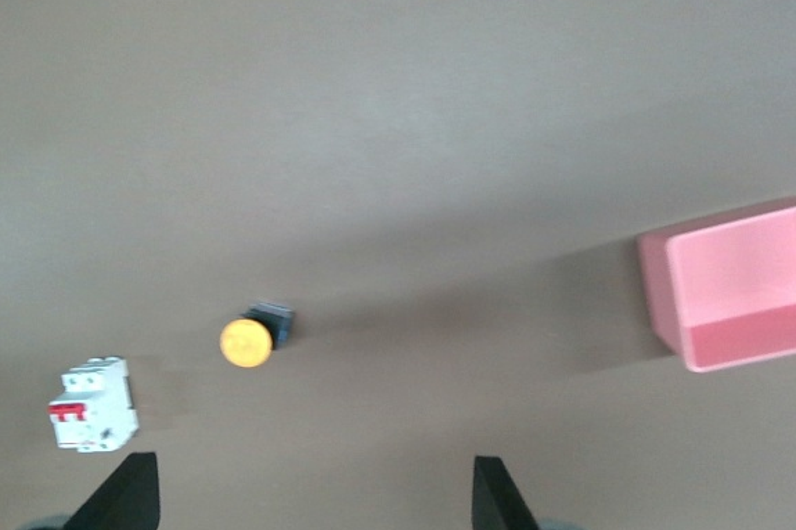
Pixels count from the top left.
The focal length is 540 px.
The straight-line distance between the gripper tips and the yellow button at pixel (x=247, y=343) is 270 mm.
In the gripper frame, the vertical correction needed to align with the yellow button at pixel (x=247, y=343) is 25 mm down.
